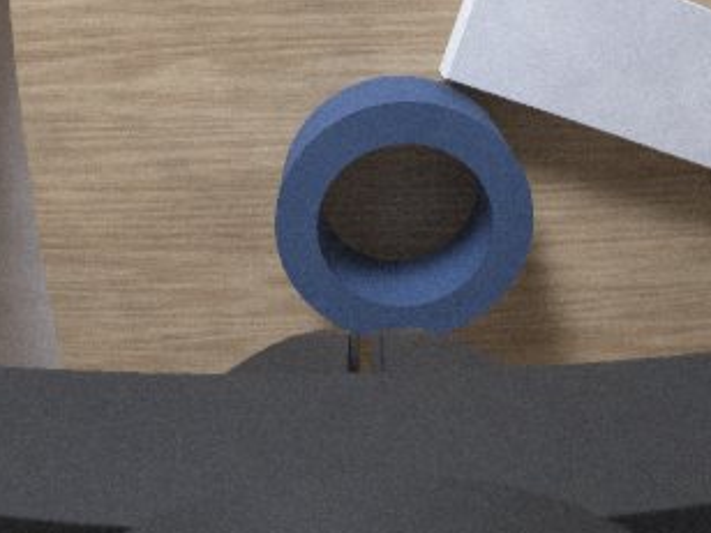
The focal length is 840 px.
please estimate depth for pixel (363, 351)
No need to be exact. Spell it out. four hundred forty-three millimetres
Compute the depth of the box at (622, 56) in camera coordinates. No need to be exact. Spell it out. three hundred fifty-four millimetres
camera distance: pixel (333, 77) less than pixel (128, 363)? Return a boolean. true
Depth reading at pixel (310, 158)? No need to be exact. Spell it out. three hundred forty-six millimetres
